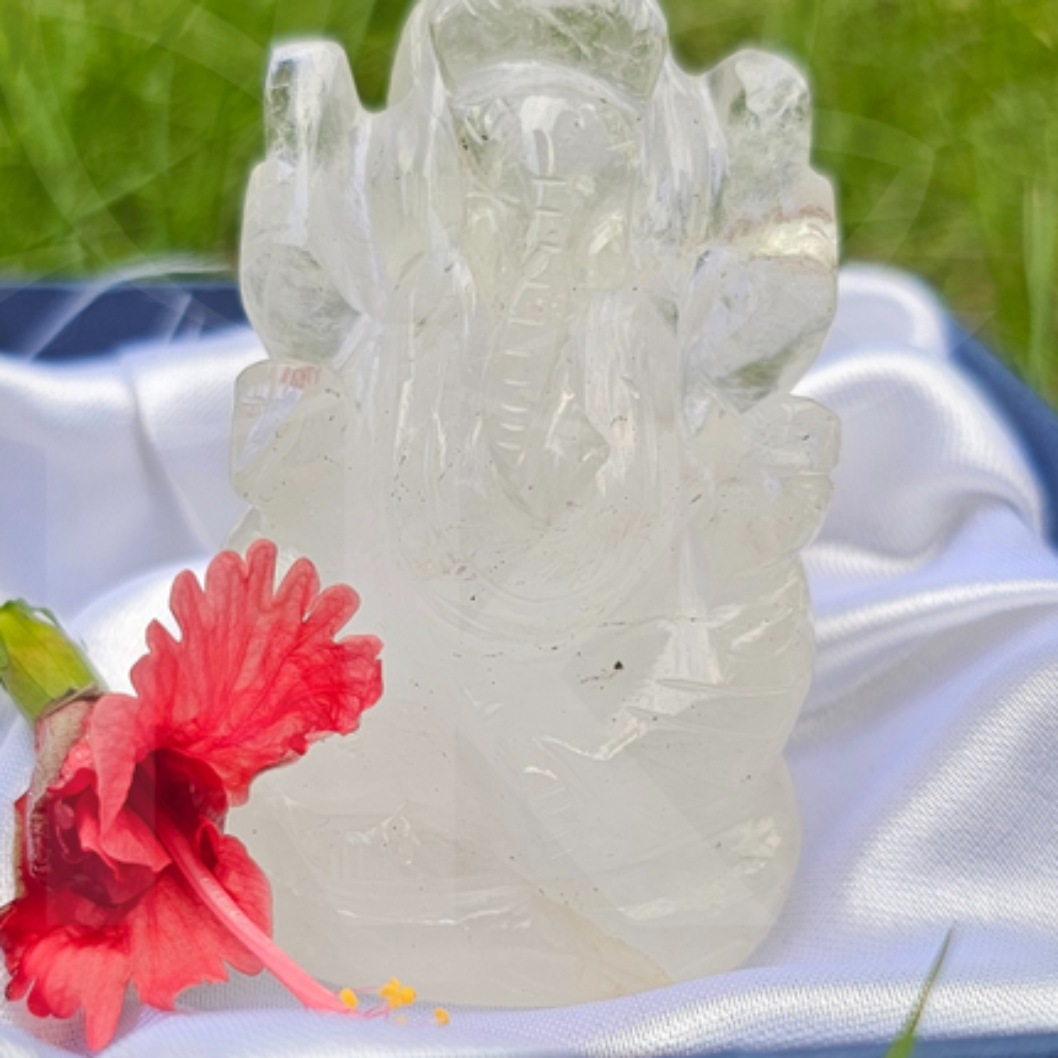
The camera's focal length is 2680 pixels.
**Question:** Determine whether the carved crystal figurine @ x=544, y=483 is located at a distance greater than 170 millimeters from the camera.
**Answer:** Yes.

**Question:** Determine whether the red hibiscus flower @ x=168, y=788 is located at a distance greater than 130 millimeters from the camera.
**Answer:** Yes.

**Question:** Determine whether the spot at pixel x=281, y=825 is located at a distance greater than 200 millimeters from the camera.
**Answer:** Yes.

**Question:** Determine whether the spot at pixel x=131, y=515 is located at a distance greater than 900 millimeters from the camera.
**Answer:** No.

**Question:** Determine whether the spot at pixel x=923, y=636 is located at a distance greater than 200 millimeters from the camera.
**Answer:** Yes.

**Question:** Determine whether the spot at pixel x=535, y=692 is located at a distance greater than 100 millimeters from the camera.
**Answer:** Yes.

